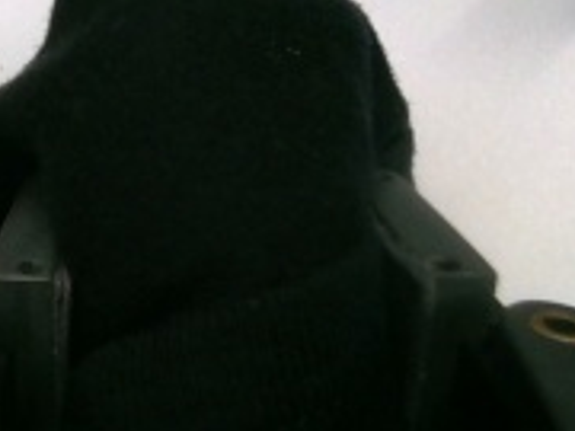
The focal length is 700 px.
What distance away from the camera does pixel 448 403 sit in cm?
8.5

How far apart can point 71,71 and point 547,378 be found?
6.3 centimetres

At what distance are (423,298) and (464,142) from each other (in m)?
0.264

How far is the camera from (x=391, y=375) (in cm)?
8.6

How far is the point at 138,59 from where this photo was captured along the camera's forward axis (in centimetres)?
8.8

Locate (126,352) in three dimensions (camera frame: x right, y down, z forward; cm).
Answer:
(-1.9, 1.6, 8.0)

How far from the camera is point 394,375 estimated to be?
0.283 feet

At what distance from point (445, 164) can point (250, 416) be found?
0.868 feet

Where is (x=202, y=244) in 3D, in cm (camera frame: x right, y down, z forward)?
(-1.0, 0.3, 8.5)

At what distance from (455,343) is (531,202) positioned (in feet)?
0.855

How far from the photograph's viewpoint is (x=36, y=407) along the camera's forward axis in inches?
3.01

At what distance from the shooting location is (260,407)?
78 millimetres

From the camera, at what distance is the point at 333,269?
0.086 m

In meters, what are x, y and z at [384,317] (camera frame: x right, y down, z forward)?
(0.011, 0.012, 0.088)

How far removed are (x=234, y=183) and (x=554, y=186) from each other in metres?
0.275

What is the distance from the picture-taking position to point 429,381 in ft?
0.277

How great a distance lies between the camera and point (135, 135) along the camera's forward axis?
3.39 inches

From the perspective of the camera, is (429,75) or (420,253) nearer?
(420,253)

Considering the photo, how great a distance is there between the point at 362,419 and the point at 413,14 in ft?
1.007

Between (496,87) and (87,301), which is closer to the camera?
(87,301)
